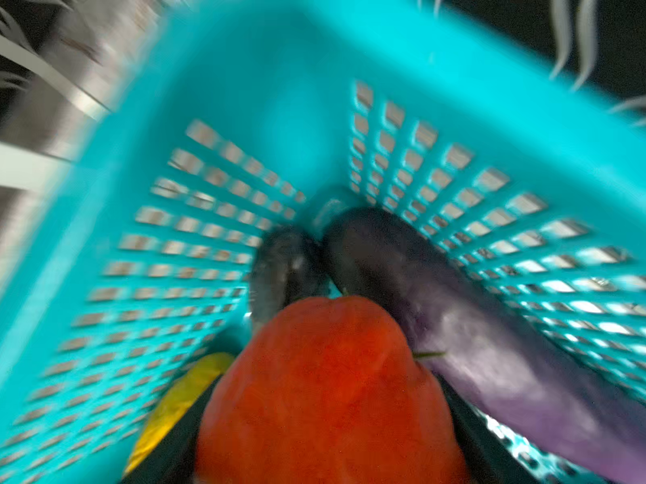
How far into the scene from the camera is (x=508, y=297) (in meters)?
0.125

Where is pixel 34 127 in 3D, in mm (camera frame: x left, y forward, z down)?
(235, 223, -88)

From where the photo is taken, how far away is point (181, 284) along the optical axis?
4.81 inches

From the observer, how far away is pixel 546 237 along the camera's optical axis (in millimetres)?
75

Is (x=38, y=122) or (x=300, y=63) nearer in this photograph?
(x=300, y=63)

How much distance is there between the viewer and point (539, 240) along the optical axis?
7.9 centimetres

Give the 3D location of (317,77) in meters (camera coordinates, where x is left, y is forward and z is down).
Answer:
(0.002, 0.085, -0.049)

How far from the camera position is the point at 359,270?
0.121 metres

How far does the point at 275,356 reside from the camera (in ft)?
0.233

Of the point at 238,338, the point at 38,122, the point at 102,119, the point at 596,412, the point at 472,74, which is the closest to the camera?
the point at 472,74

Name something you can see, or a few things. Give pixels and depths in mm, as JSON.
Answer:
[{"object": "purple aubergine", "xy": [478, 313], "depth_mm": 110}, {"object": "red vegetable", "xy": [328, 368], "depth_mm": 67}]

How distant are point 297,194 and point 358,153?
0.161 ft

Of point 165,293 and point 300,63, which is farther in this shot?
point 165,293

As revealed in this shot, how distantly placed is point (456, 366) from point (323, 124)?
0.349ft

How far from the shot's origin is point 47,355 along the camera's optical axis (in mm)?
95

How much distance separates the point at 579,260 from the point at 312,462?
0.085 m

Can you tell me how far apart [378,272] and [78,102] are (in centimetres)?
26.1

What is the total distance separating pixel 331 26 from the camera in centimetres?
6.4
